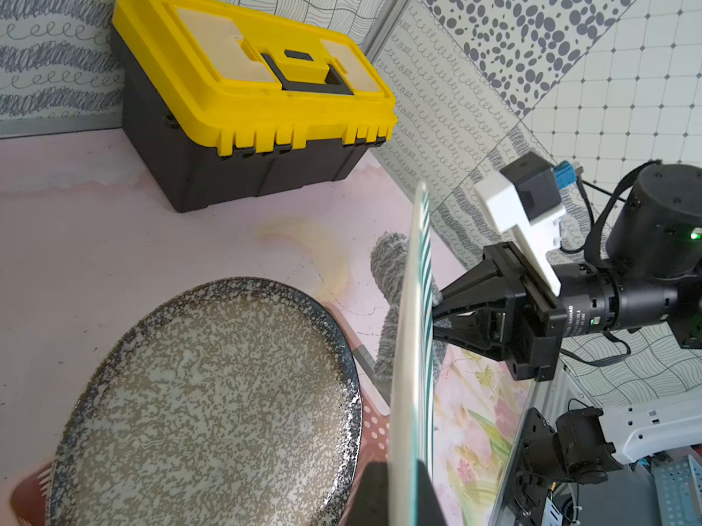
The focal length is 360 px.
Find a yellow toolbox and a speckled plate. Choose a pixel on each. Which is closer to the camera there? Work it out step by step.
Yellow toolbox: pixel (248, 77), depth ~ 38.5 cm
Speckled plate: pixel (208, 433), depth ~ 29.5 cm
Compare the depths: 29.5 < 38.5
Answer: speckled plate
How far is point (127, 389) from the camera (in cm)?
25.2
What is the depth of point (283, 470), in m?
0.344
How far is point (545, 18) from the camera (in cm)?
63.2
